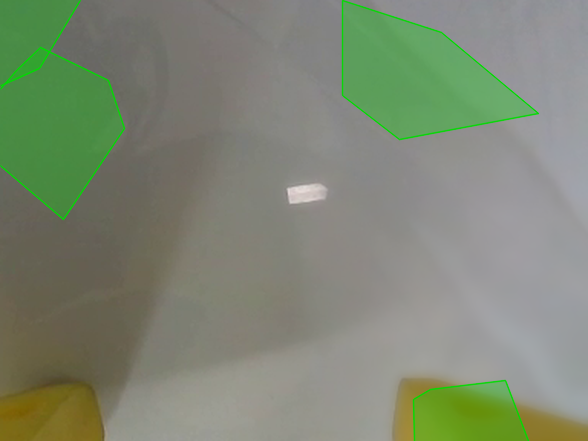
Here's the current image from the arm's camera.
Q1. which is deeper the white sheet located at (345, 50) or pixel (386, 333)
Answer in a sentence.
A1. Of the white sheet located at (345, 50) and pixel (386, 333), the one sitting further away is pixel (386, 333).

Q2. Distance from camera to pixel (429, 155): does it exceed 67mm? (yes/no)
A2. Yes

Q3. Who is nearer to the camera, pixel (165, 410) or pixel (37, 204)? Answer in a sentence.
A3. In the comparison between pixel (165, 410) and pixel (37, 204), the closer to the camera is pixel (37, 204).

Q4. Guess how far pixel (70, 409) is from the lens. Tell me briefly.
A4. In camera coordinates, pixel (70, 409) has a depth of 82mm.

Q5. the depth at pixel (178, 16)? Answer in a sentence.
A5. The distance between the camera and pixel (178, 16) comes out to 75mm.

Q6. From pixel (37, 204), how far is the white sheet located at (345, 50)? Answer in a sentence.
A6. Taking depth into account, pixel (37, 204) and the white sheet located at (345, 50) are 49mm apart.

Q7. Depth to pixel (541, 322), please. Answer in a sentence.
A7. From where the picture was taken, pixel (541, 322) is about 138mm away.

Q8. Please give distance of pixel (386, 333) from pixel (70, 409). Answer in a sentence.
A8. In the real scene, pixel (386, 333) and pixel (70, 409) are separated by 58mm, point to point.

